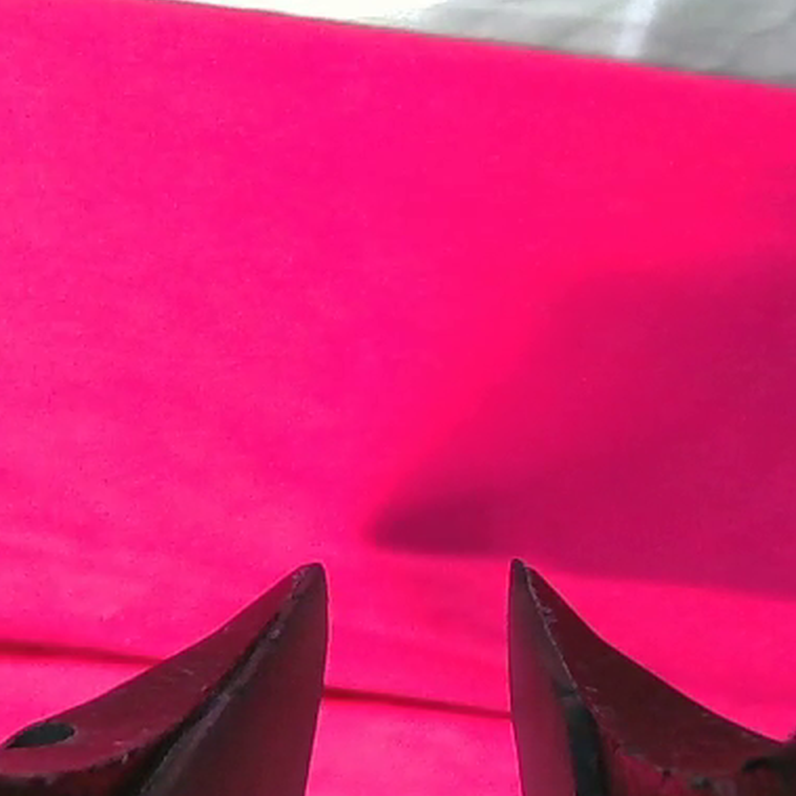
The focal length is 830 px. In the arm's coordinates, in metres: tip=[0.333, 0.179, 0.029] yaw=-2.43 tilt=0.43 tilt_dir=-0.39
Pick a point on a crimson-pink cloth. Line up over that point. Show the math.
Crimson-pink cloth: pixel (385, 257)
Spot straight below the gripper: (430, 545)
Offset right in the picture ≈ -0.006 m
Offset up in the picture ≈ 0.056 m
Picture right, in the arm's axes = (cos(yaw), sin(yaw)) = (cos(-2.43), sin(-2.43)) = (-0.757, -0.653)
Picture up, in the arm's axes = (-sin(yaw), cos(yaw)) = (0.653, -0.757)
Move = offset right · picture right + offset up · picture up = -0.006 · (-0.757, -0.653) + 0.056 · (0.653, -0.757) = (0.041, -0.038) m
Target = tip + move = (0.333, 0.179) + (0.041, -0.038) = (0.374, 0.141) m
Distance to move = √(0.041² + (-0.038)²) = 0.056 m
Lined up already (within 0.02 m)? 0.056 ≥ 0.02, so no
